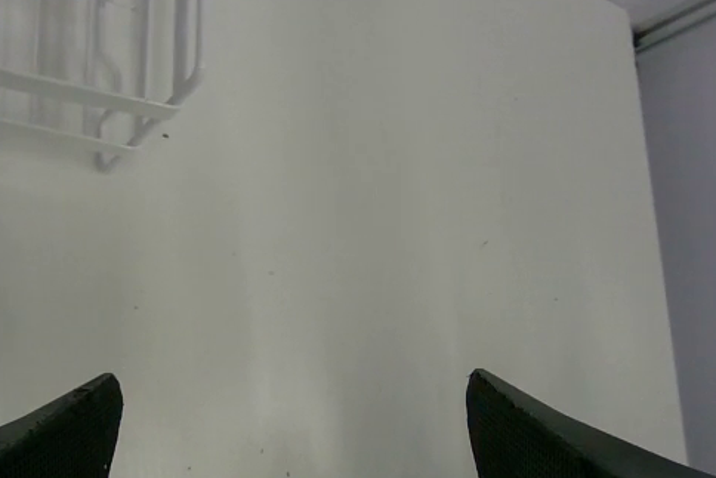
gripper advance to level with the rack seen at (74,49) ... 26.3 cm
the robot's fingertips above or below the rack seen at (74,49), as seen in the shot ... below
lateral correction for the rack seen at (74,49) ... 13.1 cm left
